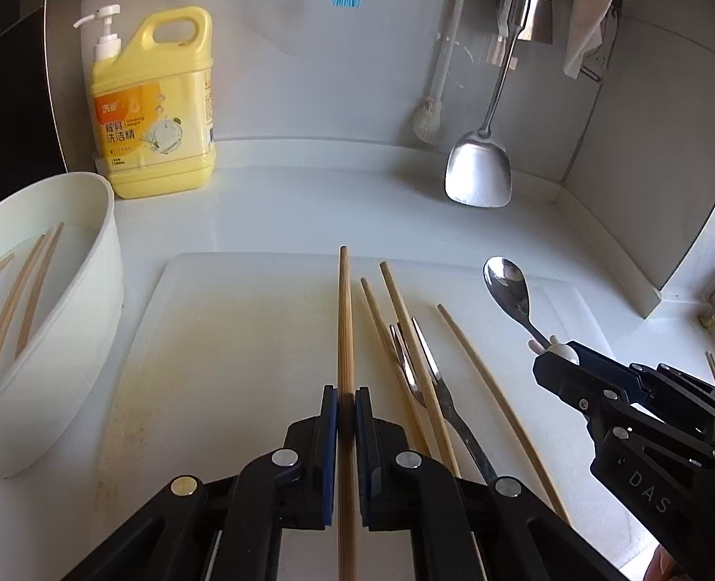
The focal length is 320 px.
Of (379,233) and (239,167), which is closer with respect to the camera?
(379,233)

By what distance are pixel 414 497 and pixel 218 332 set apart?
16.5cm

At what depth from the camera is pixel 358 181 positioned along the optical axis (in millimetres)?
389

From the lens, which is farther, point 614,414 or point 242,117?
point 242,117

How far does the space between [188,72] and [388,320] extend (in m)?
0.30

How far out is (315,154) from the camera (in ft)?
1.30

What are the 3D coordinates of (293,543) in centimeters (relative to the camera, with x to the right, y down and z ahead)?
(-2.9, 11.6, 11.3)

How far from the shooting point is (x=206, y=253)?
24.5 cm

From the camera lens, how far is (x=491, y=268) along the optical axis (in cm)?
18.8

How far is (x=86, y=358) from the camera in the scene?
0.443ft

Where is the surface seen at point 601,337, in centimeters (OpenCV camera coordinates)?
(24.0, 4.0, 24.8)

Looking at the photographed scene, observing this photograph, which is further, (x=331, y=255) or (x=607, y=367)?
(x=331, y=255)

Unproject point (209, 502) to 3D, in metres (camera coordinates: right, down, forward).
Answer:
(-0.035, 0.050, 0.059)

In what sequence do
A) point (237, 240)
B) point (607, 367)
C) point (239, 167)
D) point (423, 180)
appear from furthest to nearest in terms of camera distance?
point (423, 180), point (239, 167), point (237, 240), point (607, 367)

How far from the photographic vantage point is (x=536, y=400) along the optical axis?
0.19m

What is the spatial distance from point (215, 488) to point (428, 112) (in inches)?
16.99

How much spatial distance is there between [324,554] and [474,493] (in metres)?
0.10

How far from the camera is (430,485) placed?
63 mm

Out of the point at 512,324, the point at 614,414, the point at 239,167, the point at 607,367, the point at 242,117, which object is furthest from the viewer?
the point at 239,167

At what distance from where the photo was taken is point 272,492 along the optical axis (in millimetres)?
60

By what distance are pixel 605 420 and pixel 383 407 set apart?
0.384 feet

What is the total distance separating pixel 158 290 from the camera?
209 mm

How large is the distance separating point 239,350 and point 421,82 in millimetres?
381
